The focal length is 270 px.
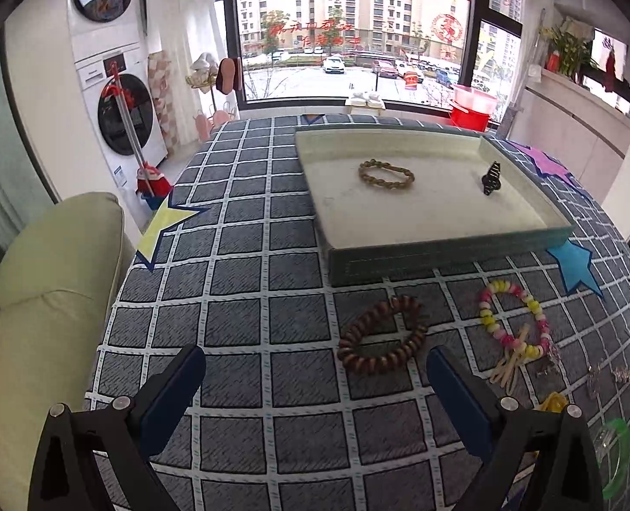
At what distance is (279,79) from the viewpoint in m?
1.681

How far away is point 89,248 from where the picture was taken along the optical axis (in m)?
0.335

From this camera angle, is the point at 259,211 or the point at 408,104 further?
the point at 408,104

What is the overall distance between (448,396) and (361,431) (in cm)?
6.1

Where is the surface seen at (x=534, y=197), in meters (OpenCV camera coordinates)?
(0.279, -0.079, 0.247)

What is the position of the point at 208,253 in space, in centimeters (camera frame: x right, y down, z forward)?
(-8.7, -0.2, 20.6)

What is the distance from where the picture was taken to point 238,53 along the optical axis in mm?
1452

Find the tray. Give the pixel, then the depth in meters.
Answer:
(442, 256), 0.177 meters

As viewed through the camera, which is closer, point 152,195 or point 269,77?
point 152,195

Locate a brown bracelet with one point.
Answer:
[381, 335]

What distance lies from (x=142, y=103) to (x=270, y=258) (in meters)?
1.661

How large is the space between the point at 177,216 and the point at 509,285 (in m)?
0.308

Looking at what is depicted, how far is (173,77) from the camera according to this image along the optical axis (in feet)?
4.138

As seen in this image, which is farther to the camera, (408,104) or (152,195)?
(408,104)

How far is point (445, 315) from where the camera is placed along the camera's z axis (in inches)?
6.46

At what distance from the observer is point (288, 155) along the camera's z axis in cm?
31.6

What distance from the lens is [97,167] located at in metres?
0.670

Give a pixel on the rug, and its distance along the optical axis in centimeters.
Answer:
(235, 277), 18.8 centimeters

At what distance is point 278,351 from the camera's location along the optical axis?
0.151 meters

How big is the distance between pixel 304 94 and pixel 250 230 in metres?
1.973
